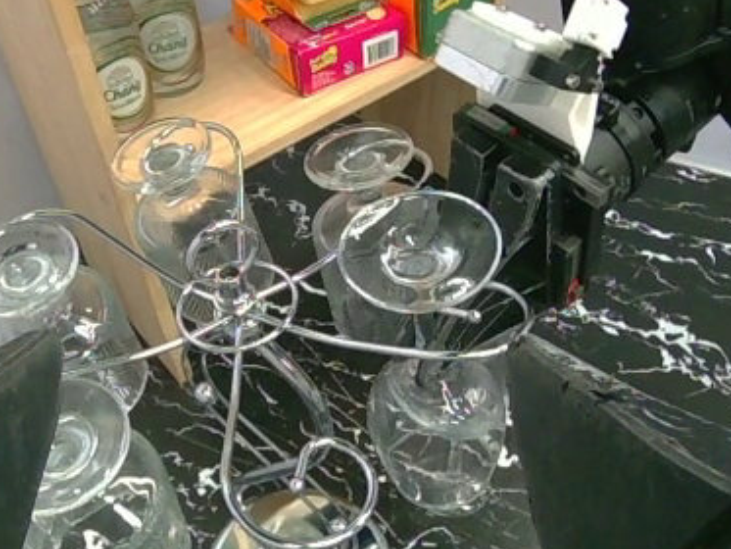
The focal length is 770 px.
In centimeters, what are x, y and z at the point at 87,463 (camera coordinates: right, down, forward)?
(-10.3, 7.0, 27.5)

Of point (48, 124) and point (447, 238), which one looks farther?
point (48, 124)

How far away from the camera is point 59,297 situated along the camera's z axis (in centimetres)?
34.6

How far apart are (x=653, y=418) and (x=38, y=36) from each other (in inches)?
19.29

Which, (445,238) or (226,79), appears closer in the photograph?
(445,238)

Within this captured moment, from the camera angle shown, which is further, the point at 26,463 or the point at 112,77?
the point at 112,77

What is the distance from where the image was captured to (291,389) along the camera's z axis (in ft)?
2.30

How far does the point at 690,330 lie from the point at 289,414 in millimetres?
380

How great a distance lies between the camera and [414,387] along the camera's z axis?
0.39 meters

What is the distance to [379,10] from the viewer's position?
65.6cm

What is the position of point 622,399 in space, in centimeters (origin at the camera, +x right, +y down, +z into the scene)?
(3.6, 1.8, 11.3)

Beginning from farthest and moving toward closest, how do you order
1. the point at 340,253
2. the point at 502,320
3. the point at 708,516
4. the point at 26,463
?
the point at 502,320, the point at 340,253, the point at 26,463, the point at 708,516

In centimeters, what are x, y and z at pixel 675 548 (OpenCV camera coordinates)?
(3.4, 3.1, 9.0)

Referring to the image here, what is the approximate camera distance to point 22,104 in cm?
64.9

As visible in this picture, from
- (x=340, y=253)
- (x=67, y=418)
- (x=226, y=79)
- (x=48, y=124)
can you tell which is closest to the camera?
(x=67, y=418)

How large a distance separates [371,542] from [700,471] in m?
0.53

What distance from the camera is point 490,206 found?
1.151ft

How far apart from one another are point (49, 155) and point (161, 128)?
0.984ft

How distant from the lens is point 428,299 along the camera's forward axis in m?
0.32

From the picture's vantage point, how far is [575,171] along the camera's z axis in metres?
0.34

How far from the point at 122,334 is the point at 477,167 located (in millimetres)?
194

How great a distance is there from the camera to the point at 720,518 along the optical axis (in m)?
0.08

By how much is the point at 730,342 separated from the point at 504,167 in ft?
1.61
